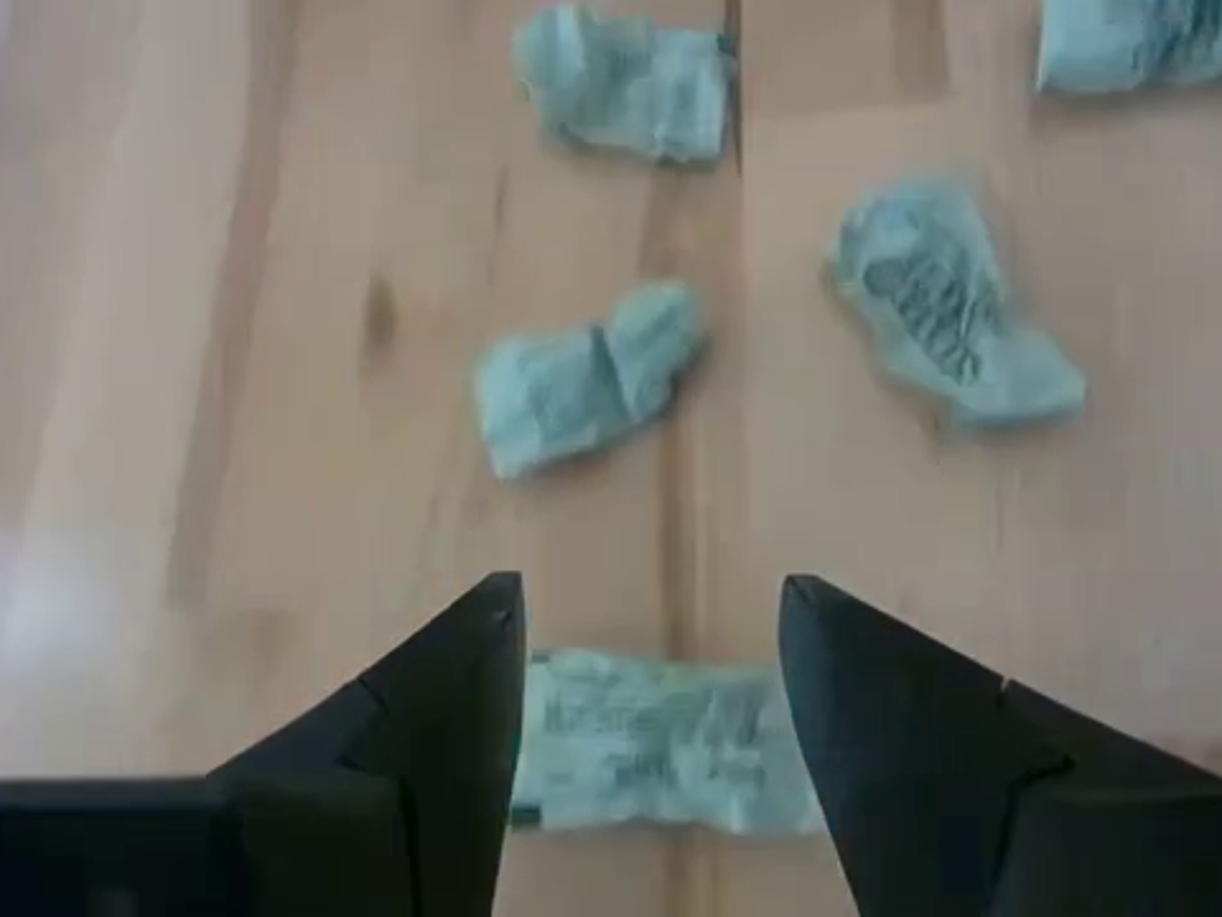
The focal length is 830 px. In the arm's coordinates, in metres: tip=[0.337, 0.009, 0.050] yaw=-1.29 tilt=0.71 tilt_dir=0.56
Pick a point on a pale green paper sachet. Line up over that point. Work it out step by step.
Pale green paper sachet: at (915, 258)
Going straight down, the gripper lands at: (696, 651)
Offset right in the picture ≈ 0.047 m
Offset up in the picture ≈ 0.074 m
Picture right, in the arm's axes = (cos(yaw), sin(yaw)) = (cos(-1.29), sin(-1.29)) = (0.277, -0.961)
Picture up, in the arm's axes = (-sin(yaw), cos(yaw)) = (0.961, 0.277)
Move = offset right * picture right + offset up * picture up = 0.047 * (0.277, -0.961) + 0.074 * (0.961, 0.277) = (0.084, -0.025) m
Target = tip + move = (0.337, 0.009) + (0.084, -0.025) = (0.421, -0.016) m
Distance to move = sqrt(0.084^2 + (-0.025)^2) = 0.088 m
Already lined up (within 0.02 m)? 0.088 >= 0.02, so no
